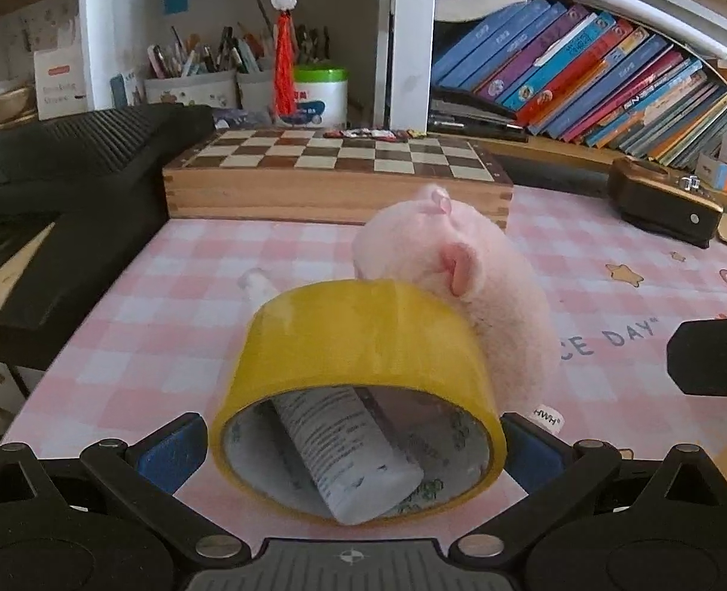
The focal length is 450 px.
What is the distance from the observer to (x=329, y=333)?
0.118 m

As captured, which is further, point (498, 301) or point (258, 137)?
point (258, 137)

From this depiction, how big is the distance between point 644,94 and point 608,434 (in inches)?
20.60

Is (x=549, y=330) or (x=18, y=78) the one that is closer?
(x=549, y=330)

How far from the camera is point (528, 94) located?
0.500 metres

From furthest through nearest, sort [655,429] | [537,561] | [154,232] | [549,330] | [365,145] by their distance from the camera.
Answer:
[365,145] → [154,232] → [655,429] → [549,330] → [537,561]

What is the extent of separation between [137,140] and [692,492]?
475 mm

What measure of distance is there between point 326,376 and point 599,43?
58.4 cm

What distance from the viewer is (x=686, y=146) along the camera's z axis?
509mm

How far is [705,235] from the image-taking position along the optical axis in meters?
0.384

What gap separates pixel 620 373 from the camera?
0.227 m

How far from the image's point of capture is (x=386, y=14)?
0.425 metres

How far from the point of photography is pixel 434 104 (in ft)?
1.571

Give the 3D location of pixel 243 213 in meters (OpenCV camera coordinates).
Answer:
(-0.098, -0.067, 0.353)

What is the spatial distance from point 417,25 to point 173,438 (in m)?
0.434

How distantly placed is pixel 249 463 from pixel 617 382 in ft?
0.660

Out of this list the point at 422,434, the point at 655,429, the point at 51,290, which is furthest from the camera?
the point at 51,290

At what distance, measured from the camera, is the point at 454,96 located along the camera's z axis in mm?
479

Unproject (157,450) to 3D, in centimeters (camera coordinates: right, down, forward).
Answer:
(-5.1, 3.8, 9.8)

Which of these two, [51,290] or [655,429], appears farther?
[51,290]

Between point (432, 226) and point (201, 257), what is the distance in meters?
0.212

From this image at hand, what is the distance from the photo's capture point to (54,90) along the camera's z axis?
0.504 m

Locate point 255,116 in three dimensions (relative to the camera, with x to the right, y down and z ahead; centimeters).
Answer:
(-14.9, -25.0, 57.8)
